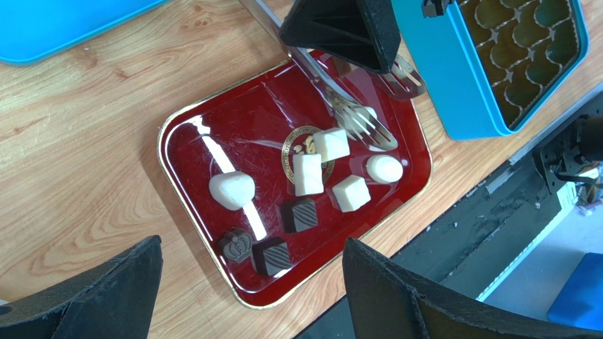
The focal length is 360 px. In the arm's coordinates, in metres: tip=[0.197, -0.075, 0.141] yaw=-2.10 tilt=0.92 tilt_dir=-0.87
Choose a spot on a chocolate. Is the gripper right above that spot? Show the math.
Chocolate: pixel (272, 259)
Spot straight below the gripper: (181, 222)
Gap right in the image ≈ 0.071 m
Gap up in the image ≈ -0.030 m
Image right, in the arm's axes = (cos(yaw), sin(yaw)) = (cos(-2.10), sin(-2.10)) = (-0.505, -0.863)
Image up, in the arm's axes = (-sin(yaw), cos(yaw)) = (0.863, -0.505)
Move = gap right × image right + gap up × image up = 0.071 × (-0.505, -0.863) + (-0.030) × (0.863, -0.505) = (-0.062, -0.046) m
New position = tip + move = (0.197, -0.075) + (-0.062, -0.046) = (0.135, -0.121) m
Distance to move = √((-0.062)² + (-0.046)²) = 0.077 m
Lined up (within 0.02 m)? 0.077 ≥ 0.02, so no
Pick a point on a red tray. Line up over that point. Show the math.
Red tray: pixel (240, 132)
Spot straight below the gripper: (181, 222)
Gap right in the image ≈ 0.046 m
Gap up in the image ≈ 0.071 m
Image right, in the arm's axes = (cos(yaw), sin(yaw)) = (cos(-2.10), sin(-2.10)) = (-0.505, -0.863)
Image up, in the arm's axes = (-sin(yaw), cos(yaw)) = (0.863, -0.505)
Move = gap right × image right + gap up × image up = 0.046 × (-0.505, -0.863) + 0.071 × (0.863, -0.505) = (0.038, -0.076) m
New position = tip + move = (0.197, -0.075) + (0.038, -0.076) = (0.235, -0.151) m
Distance to move = √(0.038² + (-0.076)²) = 0.085 m
Lined up already (within 0.02 m)? 0.085 ≥ 0.02, so no
